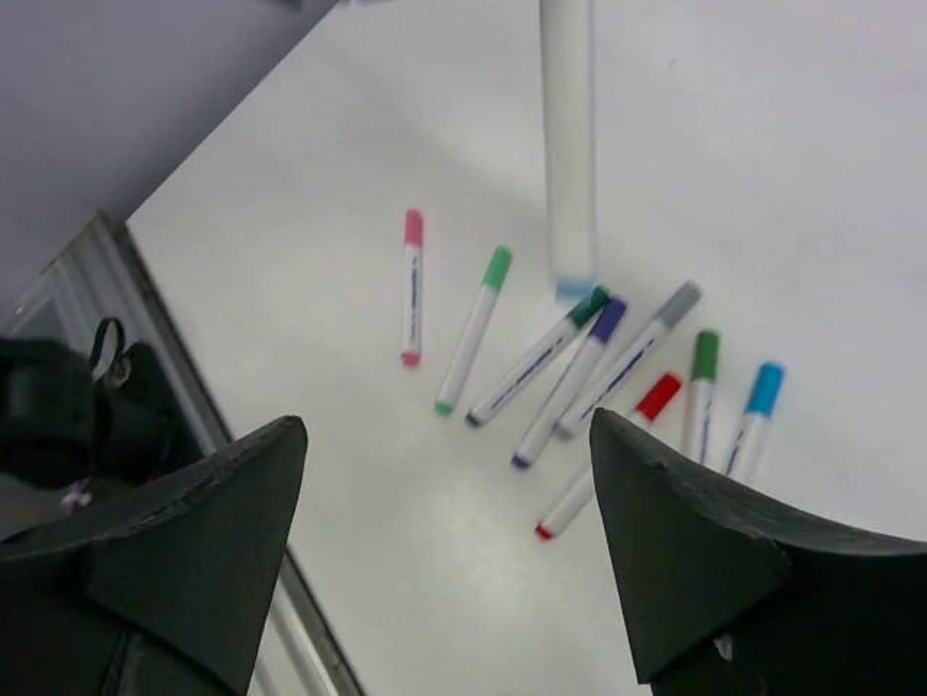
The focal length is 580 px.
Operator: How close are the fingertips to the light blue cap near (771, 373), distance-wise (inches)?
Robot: 9.3
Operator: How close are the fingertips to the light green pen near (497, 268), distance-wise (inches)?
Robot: 10.3
